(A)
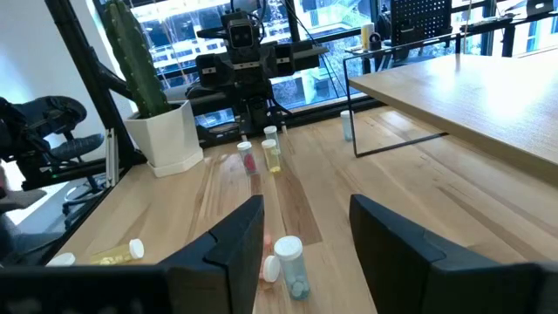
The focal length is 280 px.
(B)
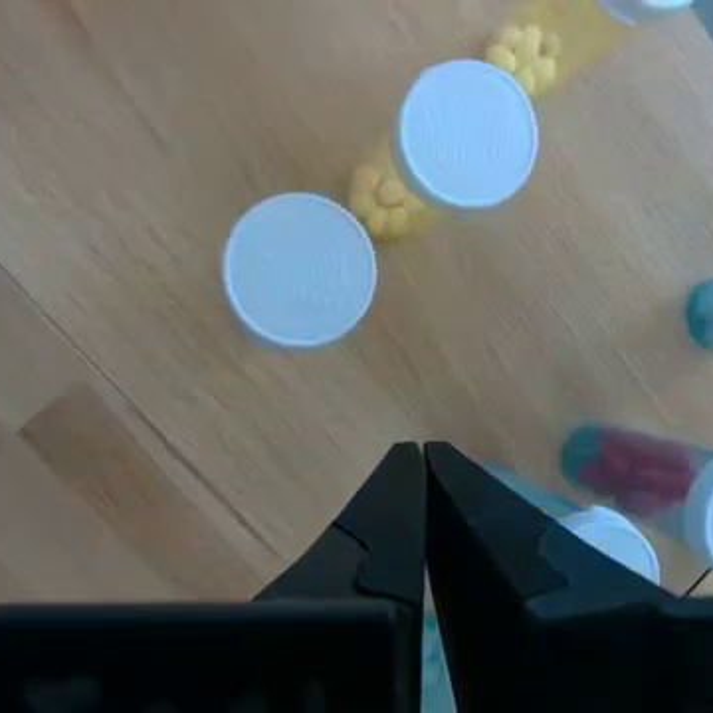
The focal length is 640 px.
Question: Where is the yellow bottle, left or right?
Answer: right

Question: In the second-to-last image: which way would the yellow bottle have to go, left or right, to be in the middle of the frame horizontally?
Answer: right

